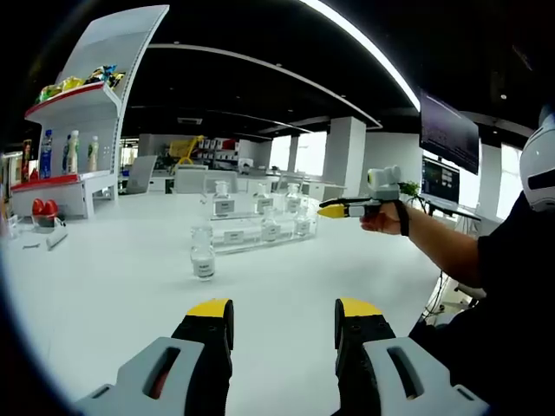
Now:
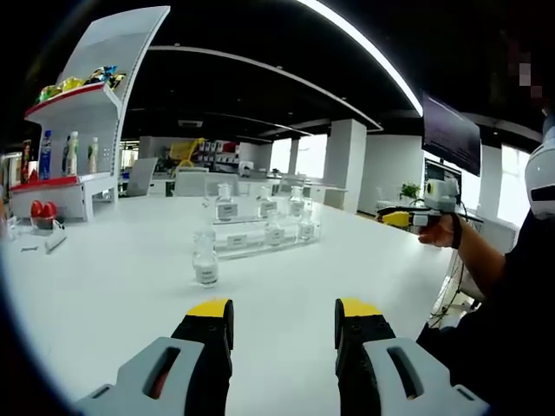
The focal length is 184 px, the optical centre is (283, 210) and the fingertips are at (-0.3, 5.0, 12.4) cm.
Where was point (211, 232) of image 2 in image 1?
[208, 228]
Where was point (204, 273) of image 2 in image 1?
[201, 267]
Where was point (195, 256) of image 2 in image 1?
[192, 251]
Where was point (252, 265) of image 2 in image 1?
[249, 260]
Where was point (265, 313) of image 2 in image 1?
[261, 306]
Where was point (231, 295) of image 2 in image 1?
[228, 290]
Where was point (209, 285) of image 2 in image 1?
[206, 278]
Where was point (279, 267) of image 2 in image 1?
[275, 262]
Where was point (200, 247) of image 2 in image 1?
[198, 242]
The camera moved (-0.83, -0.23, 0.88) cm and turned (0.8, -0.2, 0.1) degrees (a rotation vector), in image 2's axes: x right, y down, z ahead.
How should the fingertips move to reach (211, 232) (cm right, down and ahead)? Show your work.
In image 1: (208, 228)
Lens distortion: small
Without the rotation = (208, 228) rotated by (-0.8, 0.2, -0.1) degrees = (209, 231)
Shift in x = 209 - 211 = -2 px, too small to triangulate
Depth ~ 28.5 cm
Right of the camera ~ -11.9 cm
Down from the camera ~ 3.6 cm
From the fingertips = (right, down, depth) - fingertips = (-11.9, 3.6, 28.5) - (-0.3, 5.0, 12.4) = (-11.6, -1.4, 16.1) cm
Between the fingers? no
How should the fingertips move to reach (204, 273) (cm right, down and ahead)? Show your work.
In image 1: (201, 267)
Lens distortion: too large to triangulate
Depth ~ 26.5 cm
Right of the camera ~ -12.8 cm
Down from the camera ~ 10.1 cm
From the fingertips = (right, down, depth) - fingertips = (-12.8, 10.1, 26.5) - (-0.3, 5.0, 12.4) = (-12.5, 5.1, 14.1) cm
Between the fingers? no
